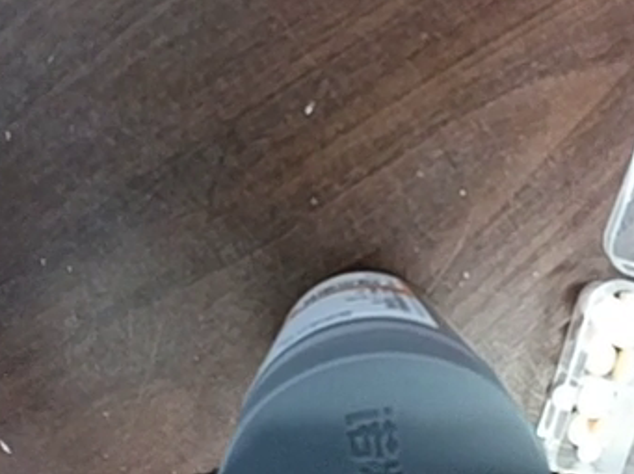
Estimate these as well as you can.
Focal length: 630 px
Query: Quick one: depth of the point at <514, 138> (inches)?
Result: 7.4
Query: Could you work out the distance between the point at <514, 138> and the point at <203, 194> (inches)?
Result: 3.9
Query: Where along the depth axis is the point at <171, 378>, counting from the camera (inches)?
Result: 7.7
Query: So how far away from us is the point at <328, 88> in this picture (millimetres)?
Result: 189
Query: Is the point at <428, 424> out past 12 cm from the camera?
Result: No.
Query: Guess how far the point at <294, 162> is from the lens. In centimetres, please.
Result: 19.1
